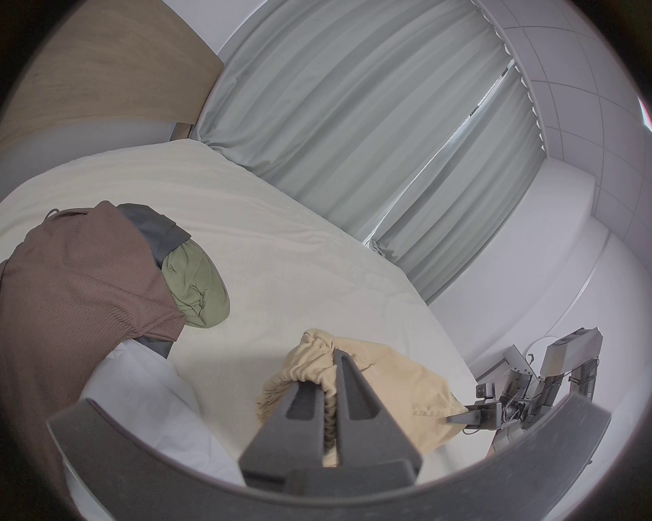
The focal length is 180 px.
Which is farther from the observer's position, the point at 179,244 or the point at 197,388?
the point at 179,244

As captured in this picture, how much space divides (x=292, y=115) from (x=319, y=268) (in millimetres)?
914

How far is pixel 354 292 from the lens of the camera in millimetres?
606

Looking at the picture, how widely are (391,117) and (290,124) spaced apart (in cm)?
63.3

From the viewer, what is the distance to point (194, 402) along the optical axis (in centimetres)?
13.0

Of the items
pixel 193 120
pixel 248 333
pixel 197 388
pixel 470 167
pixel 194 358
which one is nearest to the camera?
pixel 197 388

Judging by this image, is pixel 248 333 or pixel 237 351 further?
pixel 248 333

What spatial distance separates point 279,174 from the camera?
1.030 m

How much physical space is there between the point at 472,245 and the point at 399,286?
1281 millimetres

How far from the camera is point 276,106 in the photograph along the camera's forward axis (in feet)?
2.548

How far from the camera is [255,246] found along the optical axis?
440 millimetres

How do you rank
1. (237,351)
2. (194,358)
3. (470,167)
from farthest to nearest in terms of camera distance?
(470,167), (237,351), (194,358)

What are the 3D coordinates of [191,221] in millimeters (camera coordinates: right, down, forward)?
(-308, -91, 338)

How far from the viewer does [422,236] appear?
1.505 m

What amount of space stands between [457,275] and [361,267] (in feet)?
5.606

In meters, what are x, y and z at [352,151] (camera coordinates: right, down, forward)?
(0.173, -0.693, 1.001)

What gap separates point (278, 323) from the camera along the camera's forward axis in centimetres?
30.9

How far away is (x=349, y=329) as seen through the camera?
427 millimetres

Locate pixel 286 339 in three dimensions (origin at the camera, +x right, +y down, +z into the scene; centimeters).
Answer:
(-6.9, 14.0, 29.4)

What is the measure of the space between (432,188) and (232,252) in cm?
145.5

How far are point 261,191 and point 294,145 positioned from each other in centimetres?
40.8

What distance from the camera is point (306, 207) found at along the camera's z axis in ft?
3.748

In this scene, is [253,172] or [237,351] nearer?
[237,351]
